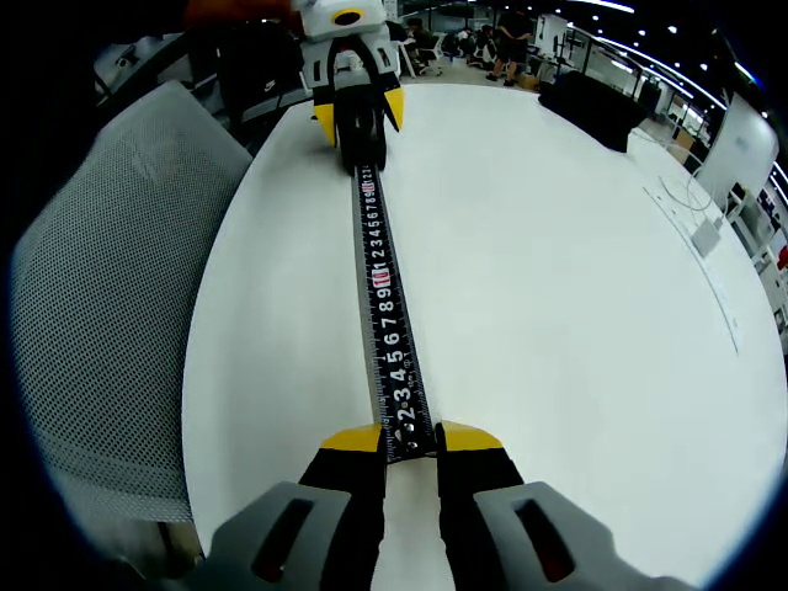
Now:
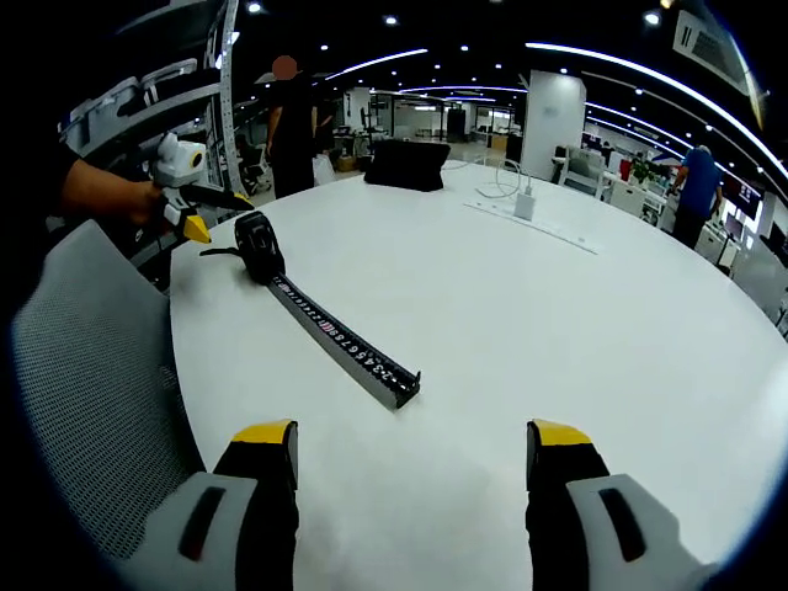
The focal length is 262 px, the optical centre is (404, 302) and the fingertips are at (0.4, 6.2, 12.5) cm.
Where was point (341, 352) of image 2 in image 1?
[370, 333]
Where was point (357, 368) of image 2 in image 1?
[373, 372]
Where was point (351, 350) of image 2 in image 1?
[387, 339]
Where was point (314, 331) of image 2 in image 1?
[360, 273]
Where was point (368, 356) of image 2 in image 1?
[403, 364]
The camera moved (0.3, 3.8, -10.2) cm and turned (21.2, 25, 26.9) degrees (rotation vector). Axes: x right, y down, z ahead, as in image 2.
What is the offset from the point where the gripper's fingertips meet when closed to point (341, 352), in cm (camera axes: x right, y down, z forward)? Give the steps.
Same point in image 1: (370, 333)
Lens distortion: small
Without the rotation = (370, 333) rotated by (-21.2, -25, -26.9) degrees = (279, 503)
Disparity in y = 503 - 352 = 151 px
Pixels from centre = 503 - 302 = 201 px
Depth = (focal length * move down - pixels from centre * move ahead) / disparity = (262 * 3.8 - 201 * (-10.2)) / 151 = (995.6 - (-2050.2)) / 151 = 3045.8 / 151 = 20.2 cm
Right of the camera ≈ -5.0 cm
Down from the camera ≈ 4.0 cm
Offset = (right, down, depth) - fingertips = (-5.0, 4.0, 20.2) - (0.4, 6.2, 12.5) = (-5.4, -2.2, 7.7) cm
If I closed now, would that point be between the fingertips? no
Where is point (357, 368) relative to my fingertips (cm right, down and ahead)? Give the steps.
Same point in image 1: (373, 372)
Lens distortion: small
Without the rotation = (373, 372) rotated by (-21.2, -25, -26.9) degrees = (304, 555)
Disparity in y = 555 - 368 = 187 px
Pixels from centre = 555 - 302 = 253 px
Depth = (focal length * move down - pixels from centre * move ahead) / disparity = (262 * 3.8 - 253 * (-10.2)) / 187 = (995.6 - (-2580.6)) / 187 = 3576.2 / 187 = 19.1 cm
Right of the camera ≈ -3.5 cm
Down from the camera ≈ 5.0 cm
Offset = (right, down, depth) - fingertips = (-3.5, 5.0, 19.1) - (0.4, 6.2, 12.5) = (-3.9, -1.2, 6.6) cm
If I closed now, would that point be between the fingertips? no
